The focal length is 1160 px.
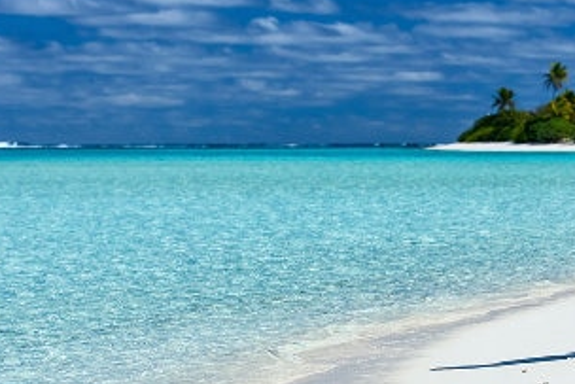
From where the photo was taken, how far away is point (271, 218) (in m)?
32.6

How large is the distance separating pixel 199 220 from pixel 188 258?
11.1 metres

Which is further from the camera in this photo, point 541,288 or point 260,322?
point 541,288

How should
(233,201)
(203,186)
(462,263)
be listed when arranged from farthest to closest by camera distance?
(203,186)
(233,201)
(462,263)

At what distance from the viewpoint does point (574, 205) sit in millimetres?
37840

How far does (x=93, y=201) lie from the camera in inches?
1818

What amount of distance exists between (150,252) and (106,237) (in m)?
4.51

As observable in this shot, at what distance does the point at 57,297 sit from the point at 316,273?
4.15 metres

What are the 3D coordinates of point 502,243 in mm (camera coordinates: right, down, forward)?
(4411, 1043, 23603)

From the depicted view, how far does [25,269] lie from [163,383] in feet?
34.6

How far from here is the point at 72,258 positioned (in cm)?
2214

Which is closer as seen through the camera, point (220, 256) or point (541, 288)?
point (541, 288)

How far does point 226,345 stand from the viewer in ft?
40.3

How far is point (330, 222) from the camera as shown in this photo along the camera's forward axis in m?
30.5

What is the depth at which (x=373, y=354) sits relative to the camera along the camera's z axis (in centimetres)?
1139

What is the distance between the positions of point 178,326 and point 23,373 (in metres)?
2.75

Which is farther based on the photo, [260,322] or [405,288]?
[405,288]

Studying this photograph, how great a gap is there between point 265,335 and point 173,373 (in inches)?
80.4

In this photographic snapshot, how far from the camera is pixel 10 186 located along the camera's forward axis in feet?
221

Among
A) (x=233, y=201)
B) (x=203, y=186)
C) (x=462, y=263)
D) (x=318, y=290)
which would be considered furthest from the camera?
(x=203, y=186)

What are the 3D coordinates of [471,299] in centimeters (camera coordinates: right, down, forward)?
(246, 144, 1536)

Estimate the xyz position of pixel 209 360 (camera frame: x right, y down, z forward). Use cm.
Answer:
(-77, 166, 1148)

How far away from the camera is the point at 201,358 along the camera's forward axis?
38.0 ft
